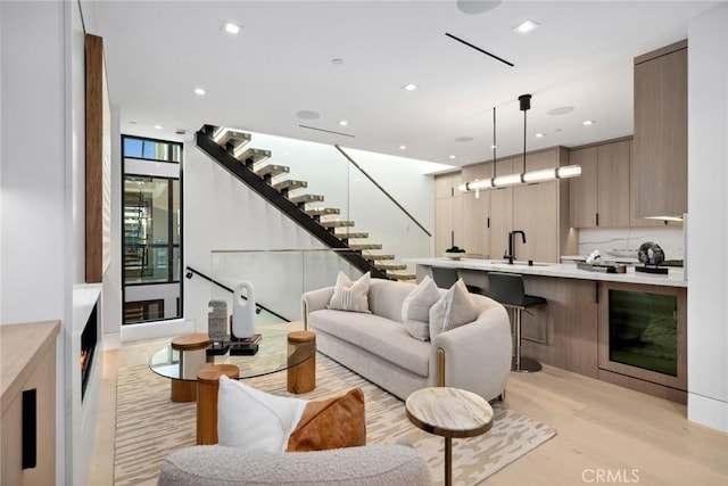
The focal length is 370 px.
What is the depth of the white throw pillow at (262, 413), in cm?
89.6
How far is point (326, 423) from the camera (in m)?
0.892
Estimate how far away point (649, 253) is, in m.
3.150
